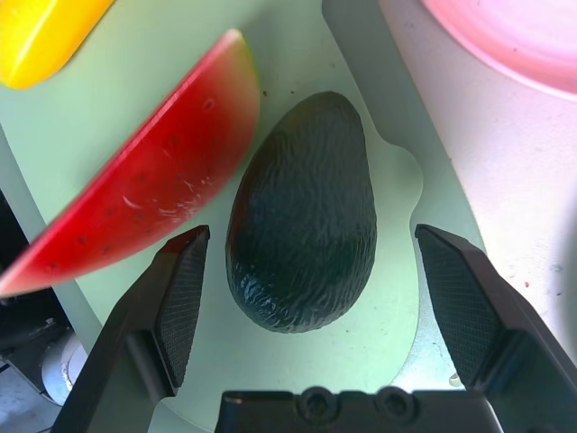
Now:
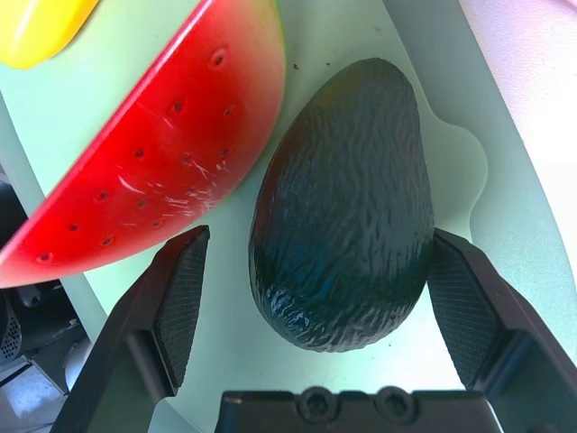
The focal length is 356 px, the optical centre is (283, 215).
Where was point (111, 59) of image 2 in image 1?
[101, 82]
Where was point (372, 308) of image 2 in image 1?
[325, 294]
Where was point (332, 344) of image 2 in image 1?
[294, 324]
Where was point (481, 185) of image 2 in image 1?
[418, 195]
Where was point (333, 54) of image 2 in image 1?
[296, 84]
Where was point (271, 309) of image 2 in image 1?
[245, 297]
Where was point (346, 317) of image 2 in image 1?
[304, 301]
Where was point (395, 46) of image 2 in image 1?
[347, 79]
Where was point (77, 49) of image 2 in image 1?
[70, 72]
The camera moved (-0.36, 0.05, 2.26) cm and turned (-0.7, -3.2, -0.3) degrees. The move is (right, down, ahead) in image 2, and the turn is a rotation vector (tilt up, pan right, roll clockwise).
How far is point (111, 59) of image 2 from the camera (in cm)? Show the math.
Match in image 1: (101, 82)
Lens distortion: small
With the camera's turn undone = (101, 82) rotated by (0.7, 3.2, 0.3) degrees = (125, 80)
Shift in y = 80 - 59 = 21 px
Pixels from centre = 80 - 215 = -135 px
Depth = (focal length * move down - pixels from centre * move ahead) / shift = (356 * 0.05 - (-135) * 2.26) / 21 = (17.8 - (-305.1)) / 21 = 322.9 / 21 = 15.4 cm
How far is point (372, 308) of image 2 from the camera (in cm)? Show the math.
Match in image 1: (325, 294)
Lens distortion: small
With the camera's turn undone = (325, 294) rotated by (0.7, 3.2, 0.3) degrees = (345, 290)
Shift in x = 345 - 372 = -27 px
Pixels from centre = 345 - 283 = 62 px
Depth = (focal length * move right - pixels from centre * move ahead) / shift = (356 * (-0.36) - 62 * 2.26) / (-27) = (-128.16 - 140.12) / (-27) = -268.28 / (-27) = 9.9 cm
